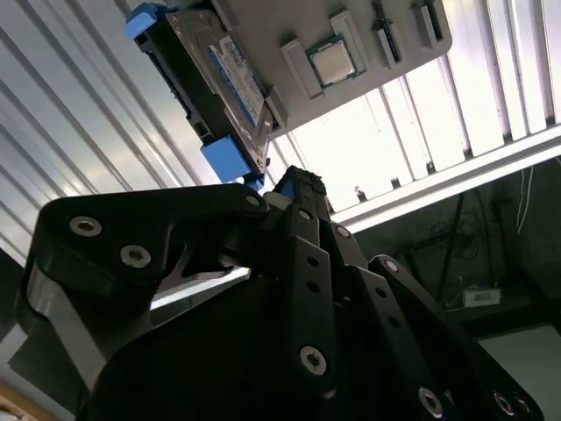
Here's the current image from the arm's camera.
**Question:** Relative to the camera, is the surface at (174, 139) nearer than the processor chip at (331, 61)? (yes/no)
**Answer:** no

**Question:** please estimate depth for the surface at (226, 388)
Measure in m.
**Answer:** 0.060

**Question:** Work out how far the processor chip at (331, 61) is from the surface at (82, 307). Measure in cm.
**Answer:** 29.8

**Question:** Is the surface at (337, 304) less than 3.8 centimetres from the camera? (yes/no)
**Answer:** no

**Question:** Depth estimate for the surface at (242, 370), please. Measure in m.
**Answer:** 0.064

